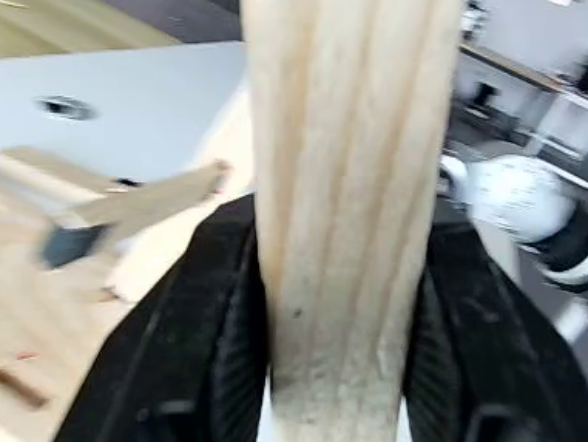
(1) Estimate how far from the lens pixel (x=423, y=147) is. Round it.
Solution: 6 centimetres
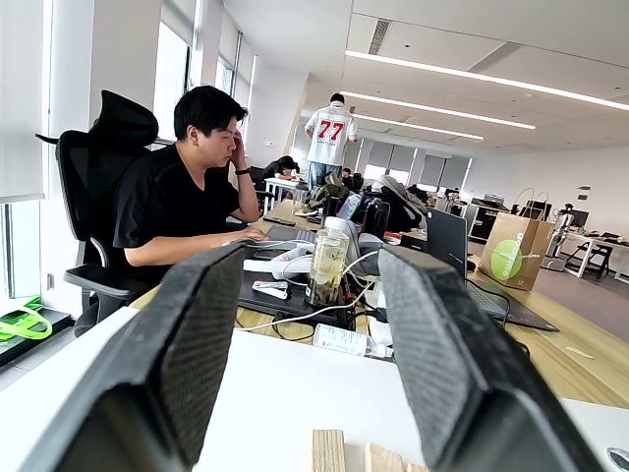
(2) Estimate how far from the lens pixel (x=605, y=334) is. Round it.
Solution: 85 centimetres
